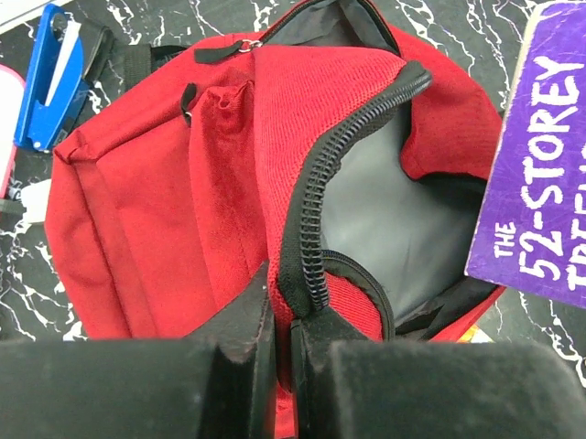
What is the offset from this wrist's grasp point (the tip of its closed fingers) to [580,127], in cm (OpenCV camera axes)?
(12.6, -5.8, 1.9)

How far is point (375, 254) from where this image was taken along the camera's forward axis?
37.7cm

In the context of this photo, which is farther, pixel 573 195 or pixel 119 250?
pixel 119 250

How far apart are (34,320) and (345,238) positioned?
336mm

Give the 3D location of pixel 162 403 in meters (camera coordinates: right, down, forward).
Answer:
(-0.010, 0.014, 0.030)

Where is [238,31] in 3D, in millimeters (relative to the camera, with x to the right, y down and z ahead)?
(-58, -201, 422)

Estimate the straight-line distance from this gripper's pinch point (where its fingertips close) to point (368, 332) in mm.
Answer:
41

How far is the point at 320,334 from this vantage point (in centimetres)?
8.1

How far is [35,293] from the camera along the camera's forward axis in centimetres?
41.1

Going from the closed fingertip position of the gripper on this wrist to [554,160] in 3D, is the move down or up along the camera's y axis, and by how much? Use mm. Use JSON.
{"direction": "up", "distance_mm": 45}

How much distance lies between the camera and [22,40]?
43.0cm

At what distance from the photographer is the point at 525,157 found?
181mm

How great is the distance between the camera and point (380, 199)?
384 mm

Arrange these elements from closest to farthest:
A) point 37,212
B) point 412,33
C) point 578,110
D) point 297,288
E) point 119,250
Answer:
1. point 297,288
2. point 578,110
3. point 119,250
4. point 37,212
5. point 412,33

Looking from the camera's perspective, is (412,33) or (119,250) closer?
(119,250)

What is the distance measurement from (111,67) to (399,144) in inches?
12.45

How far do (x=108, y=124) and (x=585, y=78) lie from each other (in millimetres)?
327

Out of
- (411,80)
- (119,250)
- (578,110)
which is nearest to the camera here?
(411,80)

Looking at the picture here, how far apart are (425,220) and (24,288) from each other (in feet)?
1.376

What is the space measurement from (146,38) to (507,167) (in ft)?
1.289

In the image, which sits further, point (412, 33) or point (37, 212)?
point (412, 33)

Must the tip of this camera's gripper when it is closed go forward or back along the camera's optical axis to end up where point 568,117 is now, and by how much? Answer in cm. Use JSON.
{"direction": "forward", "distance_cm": 1.9}

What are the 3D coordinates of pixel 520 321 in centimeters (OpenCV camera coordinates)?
(22.8, 10.2, 39.4)

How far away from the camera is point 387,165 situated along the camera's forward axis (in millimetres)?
387

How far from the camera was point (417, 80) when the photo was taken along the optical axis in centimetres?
12.1

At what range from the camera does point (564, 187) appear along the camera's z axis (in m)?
0.177

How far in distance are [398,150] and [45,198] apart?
353mm
